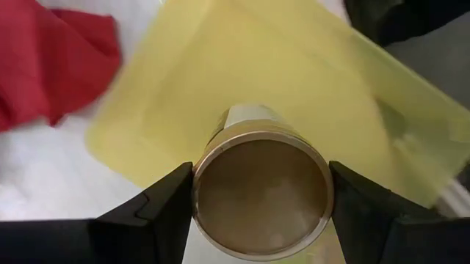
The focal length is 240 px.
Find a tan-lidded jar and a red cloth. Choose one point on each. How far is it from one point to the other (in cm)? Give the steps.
Tan-lidded jar: at (263, 186), depth ≈ 10.0 cm
Red cloth: at (61, 52), depth ≈ 19.3 cm
Difference across the image ≈ 17.9 cm
Depth difference = 19.3 − 10.0 = 9.3 cm
Straight-line distance = √(difference across the image² + depth difference²) = √(17.9² + 9.3²) = 20.2 cm
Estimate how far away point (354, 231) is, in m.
0.08
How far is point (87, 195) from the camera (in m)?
0.25
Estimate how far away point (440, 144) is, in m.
0.21
